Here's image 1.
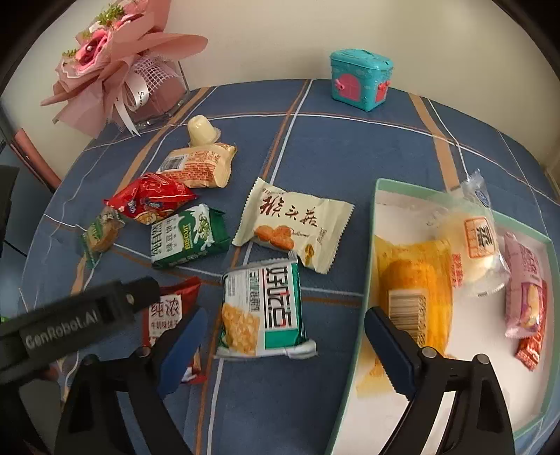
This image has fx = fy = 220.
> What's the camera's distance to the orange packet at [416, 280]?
Along the camera's viewing axis, the orange packet at [416, 280] is 10.6 centimetres out.
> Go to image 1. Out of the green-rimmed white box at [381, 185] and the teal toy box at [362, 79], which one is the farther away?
Comparing how far the green-rimmed white box at [381, 185] and the teal toy box at [362, 79] are from the camera, the farther is the teal toy box.
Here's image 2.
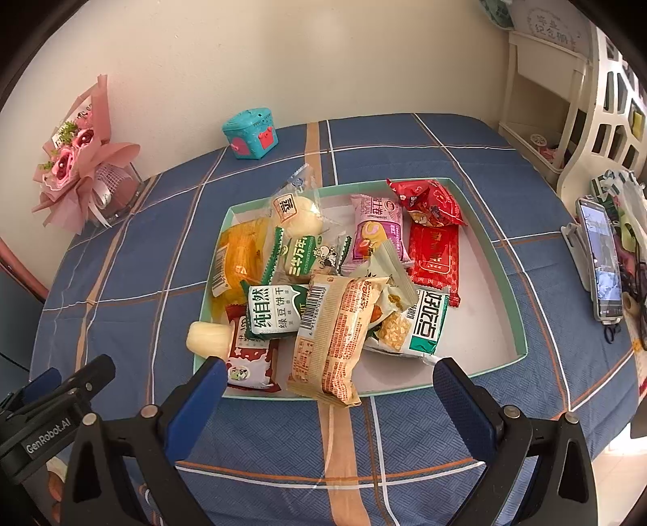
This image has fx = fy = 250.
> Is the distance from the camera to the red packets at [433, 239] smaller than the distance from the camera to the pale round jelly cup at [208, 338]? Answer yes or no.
no
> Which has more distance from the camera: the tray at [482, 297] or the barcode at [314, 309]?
Of the pair the barcode at [314, 309] and the tray at [482, 297], the one farther out is the tray.
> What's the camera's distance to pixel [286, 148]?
Seen from the camera, pixel [286, 148] lies at a depth of 41.7 centimetres.
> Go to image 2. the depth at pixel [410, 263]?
The depth of pixel [410, 263] is 21.9 centimetres.
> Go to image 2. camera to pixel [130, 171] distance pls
Pixel [130, 171] appears at a camera distance of 43.1 centimetres.
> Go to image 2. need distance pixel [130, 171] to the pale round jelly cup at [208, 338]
The direct distance between pixel [130, 171] and the pale round jelly cup at [208, 338] works out to 57.5 centimetres.
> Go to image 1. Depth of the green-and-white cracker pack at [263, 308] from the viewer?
The distance between the lens and the green-and-white cracker pack at [263, 308] is 13.3 centimetres.
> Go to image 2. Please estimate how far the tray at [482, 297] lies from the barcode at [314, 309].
The segment joining the tray at [482, 297] and the barcode at [314, 309] has a length of 16.9 centimetres.
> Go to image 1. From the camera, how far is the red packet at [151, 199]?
The scene depth at the red packet at [151, 199] is 15.6 centimetres.
